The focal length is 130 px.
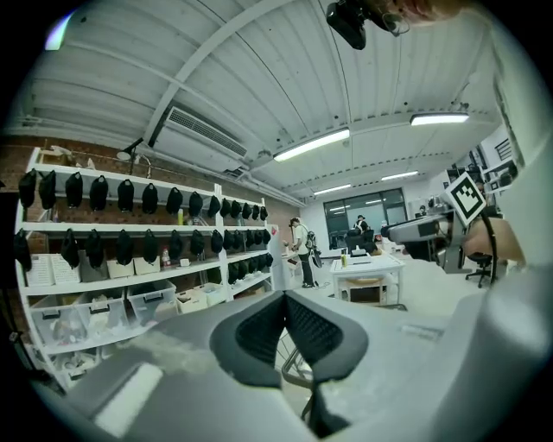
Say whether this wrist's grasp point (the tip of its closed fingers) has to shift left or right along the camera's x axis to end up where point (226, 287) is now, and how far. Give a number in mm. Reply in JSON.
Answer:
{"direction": "left", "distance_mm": 659}

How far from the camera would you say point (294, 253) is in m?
3.41

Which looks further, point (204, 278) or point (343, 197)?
point (343, 197)

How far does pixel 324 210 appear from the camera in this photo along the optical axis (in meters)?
5.33

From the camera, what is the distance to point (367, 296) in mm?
1195

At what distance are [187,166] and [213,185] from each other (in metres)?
0.62

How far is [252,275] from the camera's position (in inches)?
80.14

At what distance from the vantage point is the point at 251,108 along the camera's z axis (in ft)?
4.29

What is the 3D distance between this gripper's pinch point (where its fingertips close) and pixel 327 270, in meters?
4.12

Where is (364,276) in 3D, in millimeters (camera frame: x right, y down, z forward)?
(854, 518, 1146)

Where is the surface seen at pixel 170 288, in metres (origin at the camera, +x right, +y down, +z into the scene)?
(-0.937, 0.539, 0.855)

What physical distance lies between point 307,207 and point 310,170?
8.356 feet

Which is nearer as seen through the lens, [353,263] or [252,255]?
[353,263]

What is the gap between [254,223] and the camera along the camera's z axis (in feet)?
8.75

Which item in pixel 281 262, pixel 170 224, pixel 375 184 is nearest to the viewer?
pixel 170 224

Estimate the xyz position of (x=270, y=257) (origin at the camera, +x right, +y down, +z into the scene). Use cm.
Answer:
(-17.7, 55.1, 220.7)

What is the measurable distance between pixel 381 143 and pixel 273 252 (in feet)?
10.56

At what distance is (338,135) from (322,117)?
0.41 metres

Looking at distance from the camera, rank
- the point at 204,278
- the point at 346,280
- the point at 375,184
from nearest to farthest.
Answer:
1. the point at 346,280
2. the point at 204,278
3. the point at 375,184

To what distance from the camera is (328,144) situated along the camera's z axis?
2214 millimetres

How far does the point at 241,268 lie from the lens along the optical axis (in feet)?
5.38

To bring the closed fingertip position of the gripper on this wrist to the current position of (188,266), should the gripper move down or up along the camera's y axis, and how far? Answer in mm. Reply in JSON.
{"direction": "down", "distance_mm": 354}

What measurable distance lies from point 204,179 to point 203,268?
159.9 cm

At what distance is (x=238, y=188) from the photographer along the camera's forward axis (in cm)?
277.9

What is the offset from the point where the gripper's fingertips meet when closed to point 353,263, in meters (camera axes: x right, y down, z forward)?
(0.860, 0.394, 1.280)

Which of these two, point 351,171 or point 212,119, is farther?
point 351,171

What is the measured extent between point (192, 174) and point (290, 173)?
2311 mm
